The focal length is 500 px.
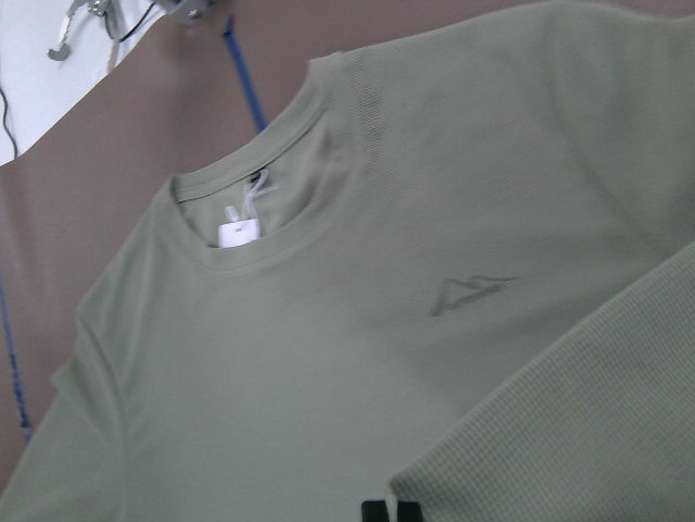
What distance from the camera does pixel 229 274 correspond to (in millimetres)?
403

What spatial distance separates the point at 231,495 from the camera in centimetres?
38.8

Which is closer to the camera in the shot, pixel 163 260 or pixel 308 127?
pixel 308 127

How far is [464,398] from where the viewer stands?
304mm

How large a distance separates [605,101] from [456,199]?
98 millimetres

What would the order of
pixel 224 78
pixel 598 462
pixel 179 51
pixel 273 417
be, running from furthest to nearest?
pixel 179 51
pixel 224 78
pixel 273 417
pixel 598 462

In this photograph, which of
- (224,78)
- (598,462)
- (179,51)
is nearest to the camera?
(598,462)

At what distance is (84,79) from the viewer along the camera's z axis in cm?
68.9

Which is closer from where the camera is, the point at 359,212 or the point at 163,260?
the point at 359,212

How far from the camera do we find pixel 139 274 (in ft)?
1.496

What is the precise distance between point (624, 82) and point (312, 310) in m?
0.240

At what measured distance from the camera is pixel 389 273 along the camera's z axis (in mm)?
336

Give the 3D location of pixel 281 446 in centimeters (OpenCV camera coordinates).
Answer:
(-4.9, 13.7, 36.8)

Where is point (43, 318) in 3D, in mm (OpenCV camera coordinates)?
(-319, 61, 525)

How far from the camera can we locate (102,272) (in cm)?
48.4

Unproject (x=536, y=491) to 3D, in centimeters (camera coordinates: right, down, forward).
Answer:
(6.3, 7.8, 16.9)

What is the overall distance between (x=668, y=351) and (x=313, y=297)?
0.229 m

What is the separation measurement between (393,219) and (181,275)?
0.655ft

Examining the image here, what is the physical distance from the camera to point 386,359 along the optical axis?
13.08 inches

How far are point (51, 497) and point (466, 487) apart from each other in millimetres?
501

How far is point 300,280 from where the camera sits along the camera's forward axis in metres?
0.371

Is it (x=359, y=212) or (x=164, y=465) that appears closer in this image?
(x=359, y=212)
